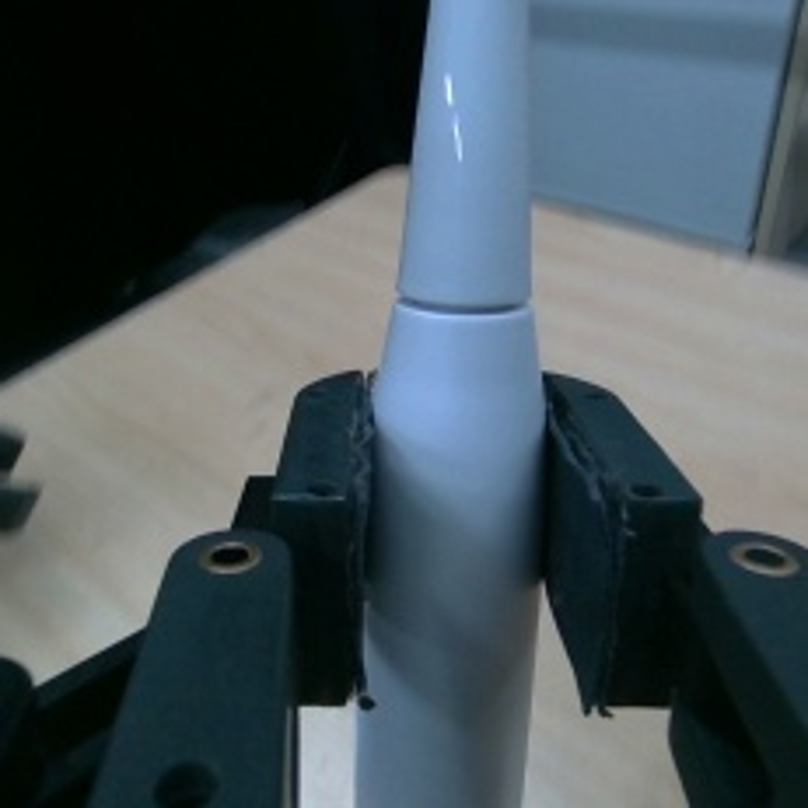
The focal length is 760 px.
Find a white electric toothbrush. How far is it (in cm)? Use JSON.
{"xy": [459, 397], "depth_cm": 8.9}
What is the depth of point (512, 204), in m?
0.088
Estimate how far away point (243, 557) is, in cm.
7.2
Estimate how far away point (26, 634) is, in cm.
32.7
